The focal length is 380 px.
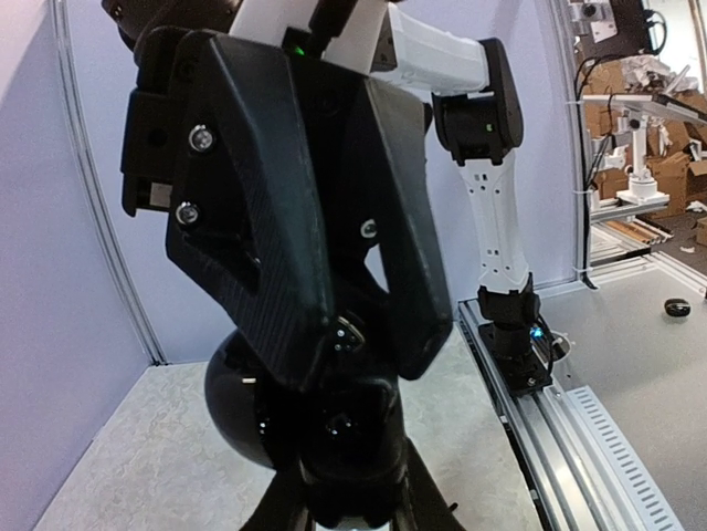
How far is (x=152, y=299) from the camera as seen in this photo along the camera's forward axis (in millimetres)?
797

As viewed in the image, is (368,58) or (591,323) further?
(591,323)

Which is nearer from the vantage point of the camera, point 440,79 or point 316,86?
point 316,86

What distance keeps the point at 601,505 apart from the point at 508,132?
41.9cm

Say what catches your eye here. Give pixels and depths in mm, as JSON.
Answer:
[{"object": "small black earbud", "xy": [677, 308], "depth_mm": 509}, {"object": "black charging case", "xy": [238, 409], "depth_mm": 67}]

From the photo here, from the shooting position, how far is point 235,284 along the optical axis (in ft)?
0.228

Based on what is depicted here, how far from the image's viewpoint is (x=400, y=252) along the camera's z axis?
6.7 cm

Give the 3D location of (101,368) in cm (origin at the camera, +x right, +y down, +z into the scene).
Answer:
(-51.9, 22.6, 64.4)

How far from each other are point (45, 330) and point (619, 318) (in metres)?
1.049

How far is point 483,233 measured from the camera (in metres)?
0.464

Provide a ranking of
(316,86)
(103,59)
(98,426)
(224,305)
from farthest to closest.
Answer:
(103,59) → (98,426) → (316,86) → (224,305)

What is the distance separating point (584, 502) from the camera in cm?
29.2

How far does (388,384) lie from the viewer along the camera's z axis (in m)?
0.069

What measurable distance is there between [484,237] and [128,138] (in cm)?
44.0

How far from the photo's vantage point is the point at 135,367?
0.759 m

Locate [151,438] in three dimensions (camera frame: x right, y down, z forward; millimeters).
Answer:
(-343, 307, 538)

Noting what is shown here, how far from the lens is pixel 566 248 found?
72.1 centimetres

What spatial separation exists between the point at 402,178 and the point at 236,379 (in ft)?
0.171
